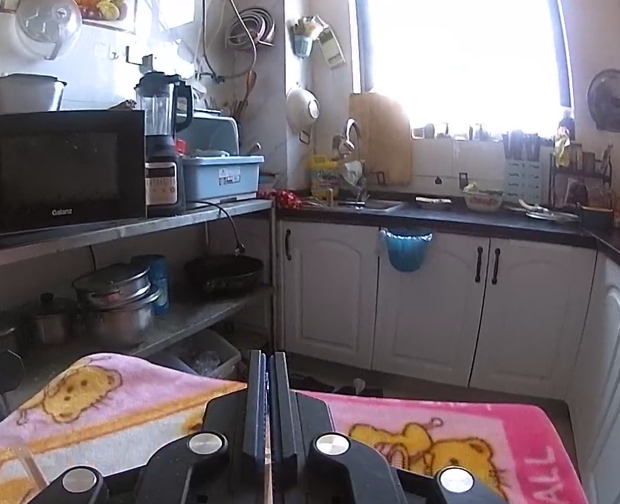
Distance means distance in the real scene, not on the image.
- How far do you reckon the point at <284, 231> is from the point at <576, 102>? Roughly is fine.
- 1.5 m.
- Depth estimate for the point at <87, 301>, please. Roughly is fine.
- 0.9 m.
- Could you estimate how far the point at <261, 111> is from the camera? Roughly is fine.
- 1.8 m.
